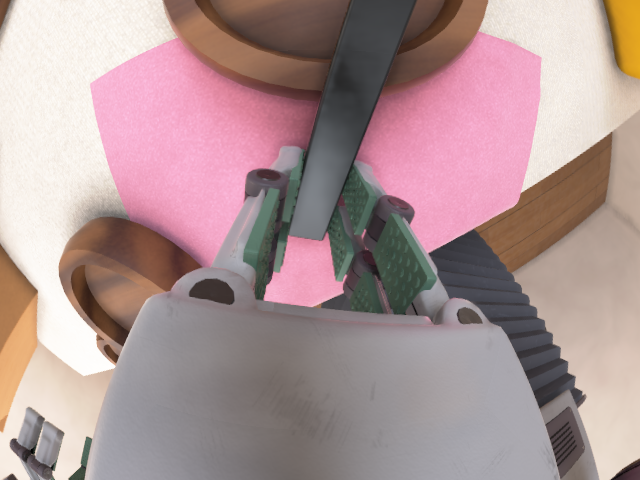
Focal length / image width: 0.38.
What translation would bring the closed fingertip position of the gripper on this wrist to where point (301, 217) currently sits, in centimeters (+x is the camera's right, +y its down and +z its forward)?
(-1.0, 0.4, 1.7)

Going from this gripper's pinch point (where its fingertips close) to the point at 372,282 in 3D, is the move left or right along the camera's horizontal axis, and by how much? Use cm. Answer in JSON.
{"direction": "right", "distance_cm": 2.3}

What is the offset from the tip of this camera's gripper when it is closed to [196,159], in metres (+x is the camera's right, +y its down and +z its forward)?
(-0.080, -0.036, 0.012)

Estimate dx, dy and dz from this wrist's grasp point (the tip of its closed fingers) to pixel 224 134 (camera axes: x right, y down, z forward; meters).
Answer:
(-0.058, -0.048, 0.004)

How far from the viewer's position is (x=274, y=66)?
88 mm

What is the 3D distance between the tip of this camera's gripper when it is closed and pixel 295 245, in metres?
0.06

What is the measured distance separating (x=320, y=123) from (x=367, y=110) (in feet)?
0.07

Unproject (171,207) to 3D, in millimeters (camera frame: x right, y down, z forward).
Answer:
(-112, -25, 158)

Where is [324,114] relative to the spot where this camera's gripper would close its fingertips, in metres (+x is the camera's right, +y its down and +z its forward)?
(0.003, -0.039, -0.030)

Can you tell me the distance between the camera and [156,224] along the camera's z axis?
0.17m

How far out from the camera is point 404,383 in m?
0.03

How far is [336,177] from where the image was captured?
0.12 meters

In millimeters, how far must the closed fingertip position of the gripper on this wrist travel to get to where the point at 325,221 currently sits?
21

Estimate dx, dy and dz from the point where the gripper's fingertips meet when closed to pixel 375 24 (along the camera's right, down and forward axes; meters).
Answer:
(0.023, -0.067, -0.062)

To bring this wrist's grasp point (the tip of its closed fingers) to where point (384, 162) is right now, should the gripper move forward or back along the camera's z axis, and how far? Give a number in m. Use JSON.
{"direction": "forward", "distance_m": 0.020}

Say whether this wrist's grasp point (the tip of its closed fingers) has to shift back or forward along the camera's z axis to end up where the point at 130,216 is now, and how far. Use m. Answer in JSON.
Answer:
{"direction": "forward", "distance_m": 0.031}

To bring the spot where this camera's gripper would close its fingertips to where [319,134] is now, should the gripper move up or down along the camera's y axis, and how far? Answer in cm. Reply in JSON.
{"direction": "up", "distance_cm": 3.2}

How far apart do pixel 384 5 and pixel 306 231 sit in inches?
5.18

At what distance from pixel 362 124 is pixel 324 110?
1.9 centimetres

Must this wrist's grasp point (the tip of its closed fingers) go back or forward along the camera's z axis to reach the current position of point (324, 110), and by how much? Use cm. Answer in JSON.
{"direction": "back", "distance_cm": 3.2}
